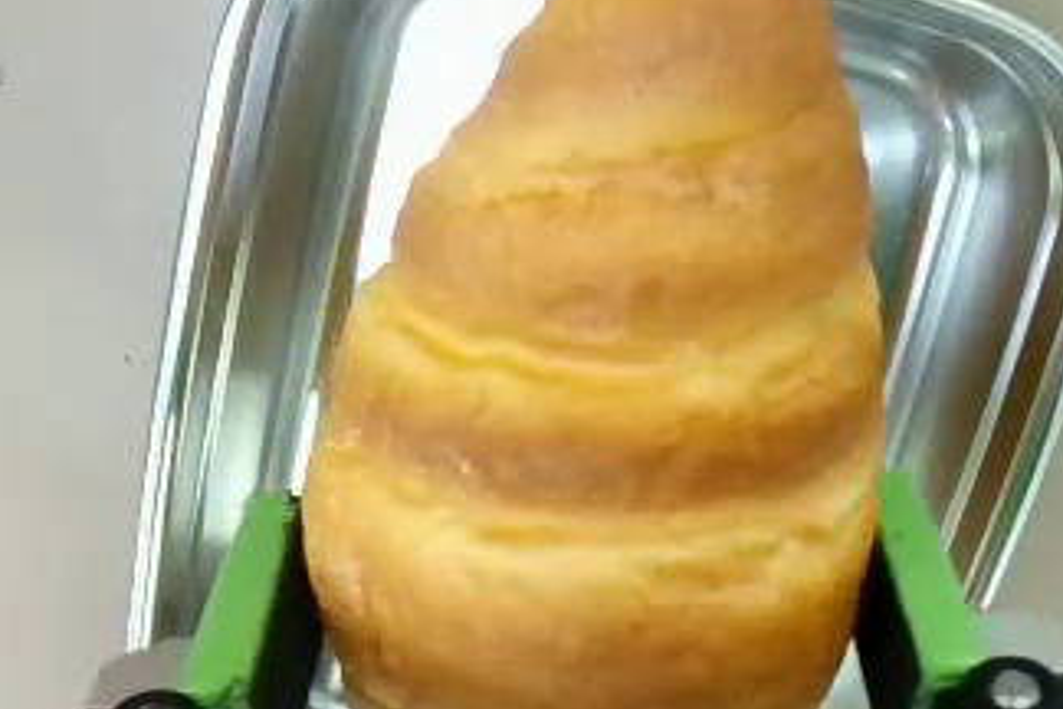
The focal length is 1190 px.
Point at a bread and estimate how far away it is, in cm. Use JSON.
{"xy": [602, 431], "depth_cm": 10.2}
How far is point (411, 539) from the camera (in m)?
0.107
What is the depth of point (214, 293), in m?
0.166
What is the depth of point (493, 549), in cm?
10.4
